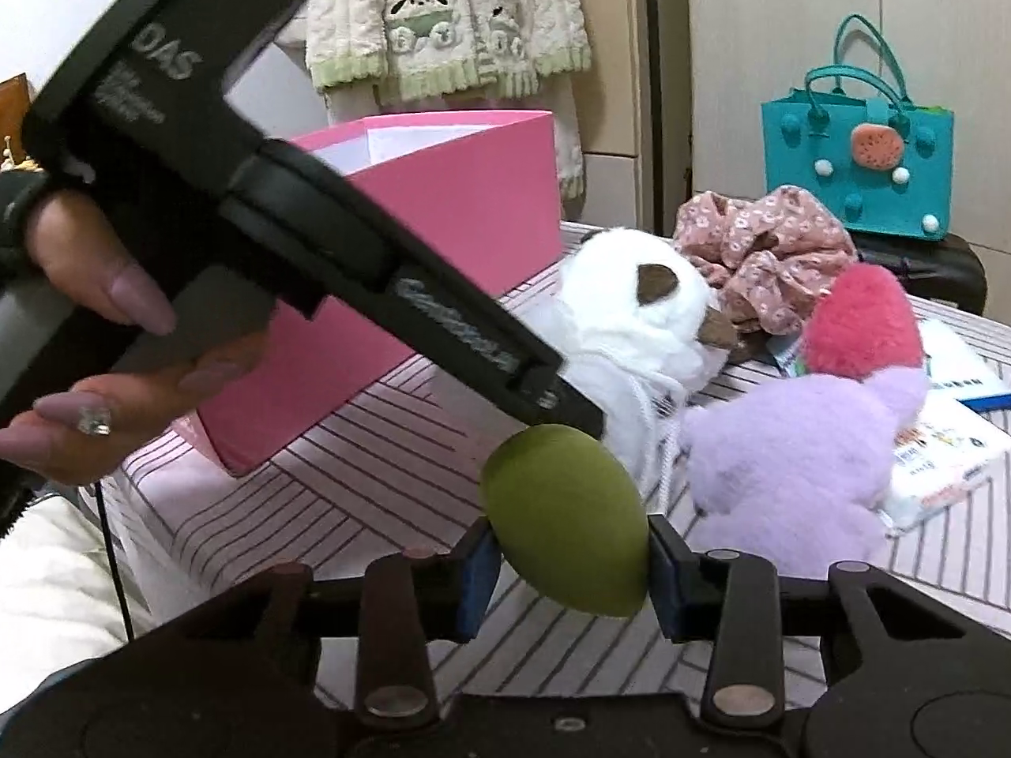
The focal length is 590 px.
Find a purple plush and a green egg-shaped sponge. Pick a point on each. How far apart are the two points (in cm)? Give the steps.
Purple plush: pixel (789, 466), depth ≈ 17.2 cm
Green egg-shaped sponge: pixel (565, 512), depth ≈ 13.3 cm
Difference across the image ≈ 6.9 cm
Depth difference = 17.2 - 13.3 = 3.9 cm
Total distance = √(difference across the image² + depth difference²) = √(6.9² + 3.9²) = 7.9 cm
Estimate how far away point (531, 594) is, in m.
0.183
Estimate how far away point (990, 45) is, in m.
0.632
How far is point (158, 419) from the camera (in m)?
0.120
